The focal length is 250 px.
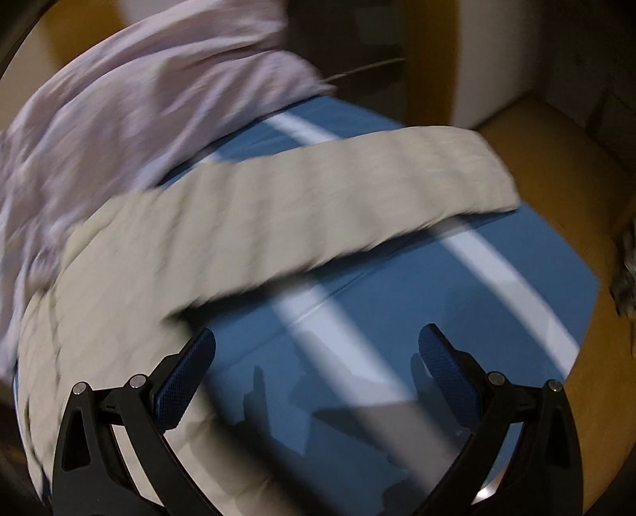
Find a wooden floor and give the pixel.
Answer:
(557, 159)

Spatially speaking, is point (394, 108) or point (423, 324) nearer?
point (423, 324)

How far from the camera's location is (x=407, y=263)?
0.619ft

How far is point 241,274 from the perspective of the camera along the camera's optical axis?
0.18 metres

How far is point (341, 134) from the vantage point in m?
0.30

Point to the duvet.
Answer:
[131,99]

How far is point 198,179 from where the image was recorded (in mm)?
250

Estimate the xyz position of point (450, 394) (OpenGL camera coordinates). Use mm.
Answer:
(51, -53, -73)

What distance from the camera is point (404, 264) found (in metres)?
0.19

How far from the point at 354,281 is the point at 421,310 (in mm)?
57

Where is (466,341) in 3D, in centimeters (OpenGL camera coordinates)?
(10.9, -6.2, -14.8)

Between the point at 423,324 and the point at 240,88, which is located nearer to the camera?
the point at 423,324

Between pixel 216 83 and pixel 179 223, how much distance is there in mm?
221

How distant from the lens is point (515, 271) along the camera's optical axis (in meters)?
0.17

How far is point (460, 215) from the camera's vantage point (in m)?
0.20

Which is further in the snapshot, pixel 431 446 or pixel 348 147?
pixel 348 147

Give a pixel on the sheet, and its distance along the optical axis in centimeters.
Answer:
(417, 310), 16.8 centimeters

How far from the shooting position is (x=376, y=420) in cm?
13.3

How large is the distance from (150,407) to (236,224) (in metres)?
0.18

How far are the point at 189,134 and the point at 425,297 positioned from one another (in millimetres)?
355
